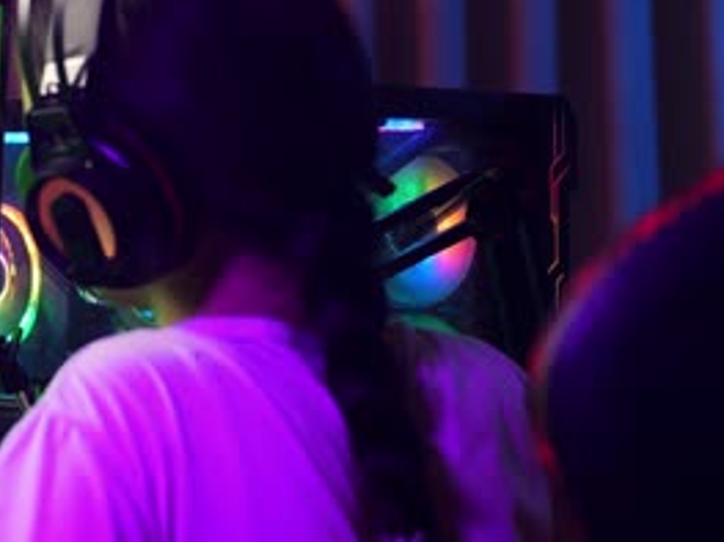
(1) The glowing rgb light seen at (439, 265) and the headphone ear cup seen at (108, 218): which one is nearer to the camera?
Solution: headphone ear cup
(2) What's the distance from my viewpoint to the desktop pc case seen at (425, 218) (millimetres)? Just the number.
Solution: 1580
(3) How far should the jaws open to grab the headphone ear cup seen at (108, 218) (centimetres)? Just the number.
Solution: 8.9
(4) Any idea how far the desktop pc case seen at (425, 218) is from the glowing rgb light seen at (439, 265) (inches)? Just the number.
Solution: 2.7
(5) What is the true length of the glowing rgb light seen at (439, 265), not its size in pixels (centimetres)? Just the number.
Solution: 11.3
